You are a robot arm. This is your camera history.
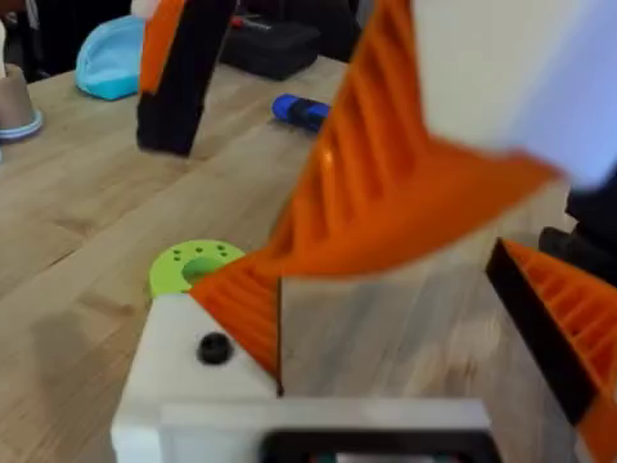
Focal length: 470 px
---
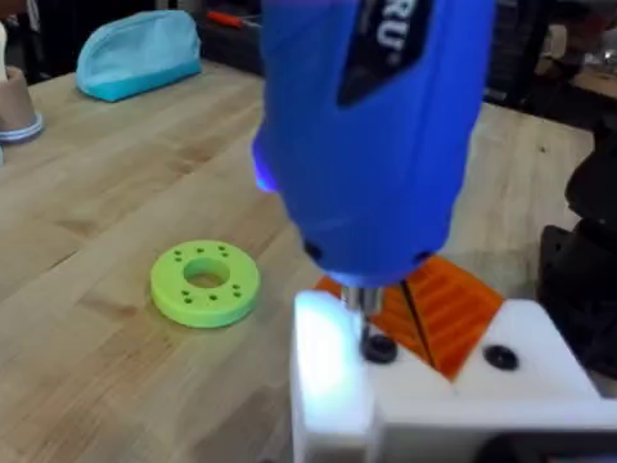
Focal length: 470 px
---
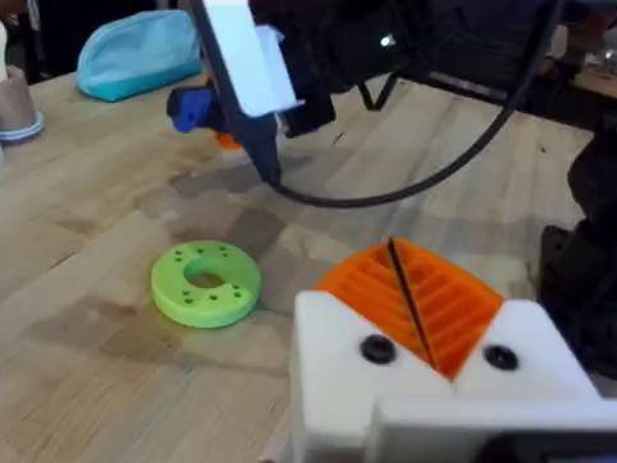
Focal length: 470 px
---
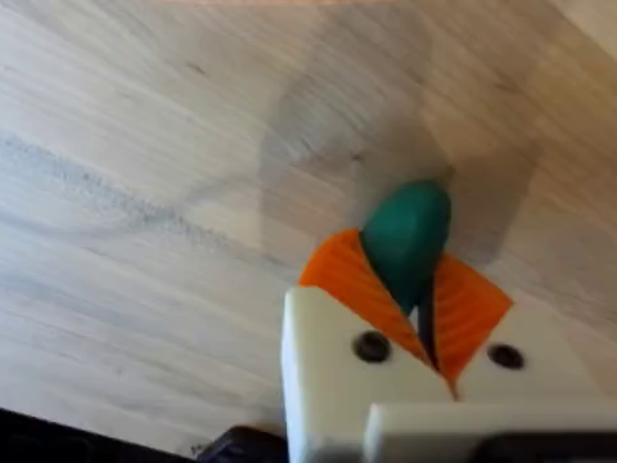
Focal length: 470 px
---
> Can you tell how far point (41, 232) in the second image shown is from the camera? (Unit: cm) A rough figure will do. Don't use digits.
Forty-one centimetres.
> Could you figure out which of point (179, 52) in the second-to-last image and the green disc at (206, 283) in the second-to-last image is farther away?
Point (179, 52) in the second-to-last image.
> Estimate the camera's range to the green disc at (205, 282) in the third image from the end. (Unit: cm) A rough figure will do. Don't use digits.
Thirty-nine centimetres.
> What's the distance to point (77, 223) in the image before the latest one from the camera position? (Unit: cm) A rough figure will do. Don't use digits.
Forty-three centimetres.
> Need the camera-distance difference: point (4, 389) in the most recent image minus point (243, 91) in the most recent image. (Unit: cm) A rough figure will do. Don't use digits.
Twelve centimetres.
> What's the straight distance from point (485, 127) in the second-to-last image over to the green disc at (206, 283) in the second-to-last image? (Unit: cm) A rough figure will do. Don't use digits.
Fifty-nine centimetres.
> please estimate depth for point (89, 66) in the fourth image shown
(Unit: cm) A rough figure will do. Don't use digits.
Fifteen centimetres.
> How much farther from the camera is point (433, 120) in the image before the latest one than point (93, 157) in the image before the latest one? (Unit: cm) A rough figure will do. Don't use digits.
Twenty-six centimetres.
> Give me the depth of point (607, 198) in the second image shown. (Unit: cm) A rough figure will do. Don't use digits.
Thirty-eight centimetres.
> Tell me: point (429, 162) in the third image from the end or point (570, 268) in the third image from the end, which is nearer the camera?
Point (429, 162) in the third image from the end.
